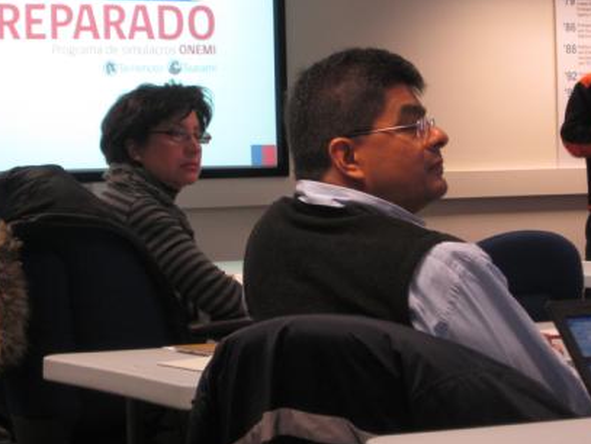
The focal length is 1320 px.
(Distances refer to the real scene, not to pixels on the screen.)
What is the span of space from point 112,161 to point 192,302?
49 centimetres

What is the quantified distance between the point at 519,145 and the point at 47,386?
13.6ft

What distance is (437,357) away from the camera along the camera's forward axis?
1.35 m

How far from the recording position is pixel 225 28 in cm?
593

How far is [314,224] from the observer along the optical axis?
5.65ft

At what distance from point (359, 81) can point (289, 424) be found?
746 millimetres

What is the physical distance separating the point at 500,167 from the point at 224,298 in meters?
3.43

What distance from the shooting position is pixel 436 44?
6.32 meters

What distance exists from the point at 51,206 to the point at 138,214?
61 cm

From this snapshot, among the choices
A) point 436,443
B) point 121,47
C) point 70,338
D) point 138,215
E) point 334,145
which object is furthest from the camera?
point 121,47

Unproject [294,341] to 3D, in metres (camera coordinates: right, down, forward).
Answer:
(0.00, 0.12, 1.39)

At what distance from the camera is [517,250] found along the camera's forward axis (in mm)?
3577

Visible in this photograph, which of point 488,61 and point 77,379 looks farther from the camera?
point 488,61

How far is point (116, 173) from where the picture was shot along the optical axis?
11.1ft

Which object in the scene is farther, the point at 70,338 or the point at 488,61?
the point at 488,61

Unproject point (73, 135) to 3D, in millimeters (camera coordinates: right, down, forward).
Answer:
(-951, -370, 5678)

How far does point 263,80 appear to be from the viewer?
5.95 m

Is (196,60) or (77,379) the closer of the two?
(77,379)

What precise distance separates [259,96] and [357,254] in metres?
4.35

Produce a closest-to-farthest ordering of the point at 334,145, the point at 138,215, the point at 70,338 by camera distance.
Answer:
the point at 334,145, the point at 70,338, the point at 138,215

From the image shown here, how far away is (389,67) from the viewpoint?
6.65 ft

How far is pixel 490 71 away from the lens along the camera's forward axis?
6415 mm

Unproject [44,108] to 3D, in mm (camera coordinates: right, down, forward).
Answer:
(-1069, -485, 5646)
